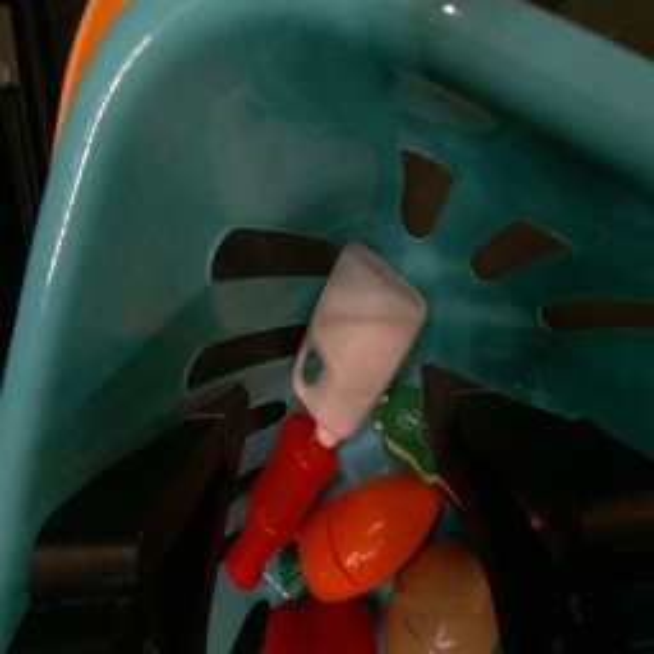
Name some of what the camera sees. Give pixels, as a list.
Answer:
- teal basket (152, 231)
- detergent (353, 346)

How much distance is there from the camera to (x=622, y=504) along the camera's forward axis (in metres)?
0.07

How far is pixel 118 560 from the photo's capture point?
6.9cm

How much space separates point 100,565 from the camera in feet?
0.23

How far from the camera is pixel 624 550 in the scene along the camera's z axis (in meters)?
0.07

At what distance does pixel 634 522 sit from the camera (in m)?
0.07
